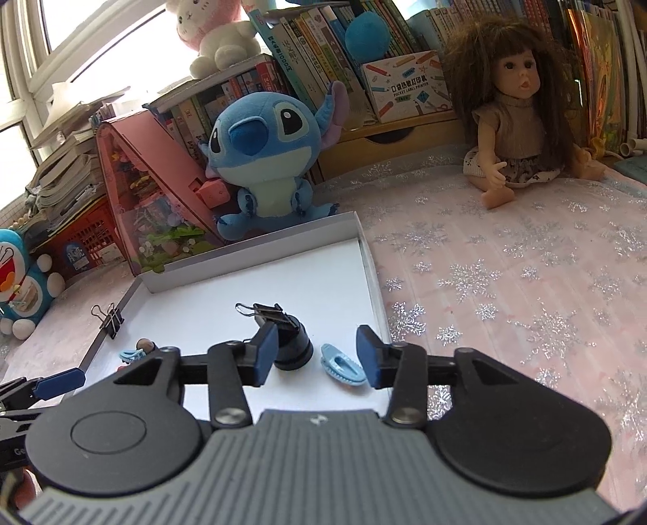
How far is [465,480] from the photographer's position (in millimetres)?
37

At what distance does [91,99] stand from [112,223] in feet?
0.855

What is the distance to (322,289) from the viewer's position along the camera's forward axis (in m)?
0.276

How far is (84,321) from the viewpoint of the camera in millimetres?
372

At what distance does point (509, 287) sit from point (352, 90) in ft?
1.273

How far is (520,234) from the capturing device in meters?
0.249

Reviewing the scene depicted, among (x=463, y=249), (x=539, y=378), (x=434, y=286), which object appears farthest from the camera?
(x=463, y=249)

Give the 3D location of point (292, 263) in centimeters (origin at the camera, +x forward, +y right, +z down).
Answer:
(32.6, -2.9, 0.7)

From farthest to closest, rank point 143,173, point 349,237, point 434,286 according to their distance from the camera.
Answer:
point 143,173, point 349,237, point 434,286

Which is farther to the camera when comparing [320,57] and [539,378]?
[320,57]

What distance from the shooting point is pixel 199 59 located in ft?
1.351

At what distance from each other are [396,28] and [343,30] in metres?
0.087

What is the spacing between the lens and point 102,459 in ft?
0.114

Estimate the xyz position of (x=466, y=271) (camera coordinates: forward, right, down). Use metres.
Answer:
(0.238, 0.127, 0.013)

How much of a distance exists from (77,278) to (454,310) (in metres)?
0.720

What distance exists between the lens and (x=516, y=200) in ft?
0.968

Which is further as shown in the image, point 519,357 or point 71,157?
point 71,157

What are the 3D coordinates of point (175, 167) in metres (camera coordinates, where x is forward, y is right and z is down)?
(0.385, -0.207, -0.128)

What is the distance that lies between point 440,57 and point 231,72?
1.052 ft

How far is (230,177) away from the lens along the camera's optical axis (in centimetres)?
36.0

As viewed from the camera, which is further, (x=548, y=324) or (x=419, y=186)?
(x=419, y=186)

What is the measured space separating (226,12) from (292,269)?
483 mm

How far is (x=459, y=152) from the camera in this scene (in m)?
0.399
